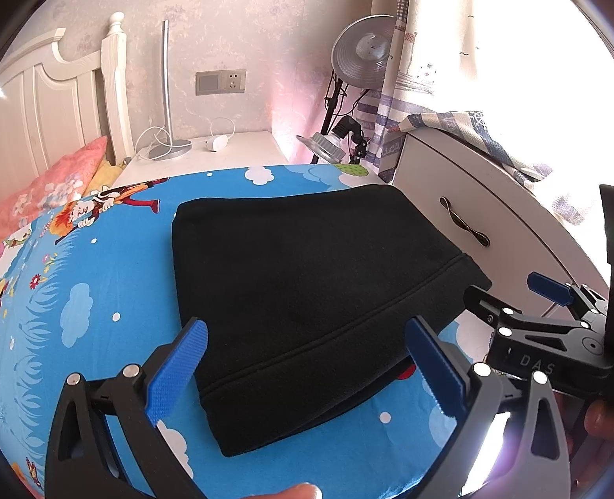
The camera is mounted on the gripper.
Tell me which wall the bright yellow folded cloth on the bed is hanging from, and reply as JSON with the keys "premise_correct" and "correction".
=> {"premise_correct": false, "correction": "The folded cloth is black, and it is lying on the bed rather than hanging from a wall."}
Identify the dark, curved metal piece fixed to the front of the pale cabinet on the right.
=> It is a handle for opening the cabinet or drawer.
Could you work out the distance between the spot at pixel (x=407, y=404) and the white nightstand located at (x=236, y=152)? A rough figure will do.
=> 0.71 m
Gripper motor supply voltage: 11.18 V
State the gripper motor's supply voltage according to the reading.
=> The gripper motor's supply voltage is 11.18 V.
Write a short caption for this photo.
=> A gripper with blue pads reaches toward a folded dark garment on a colorful cartoon-print bed.
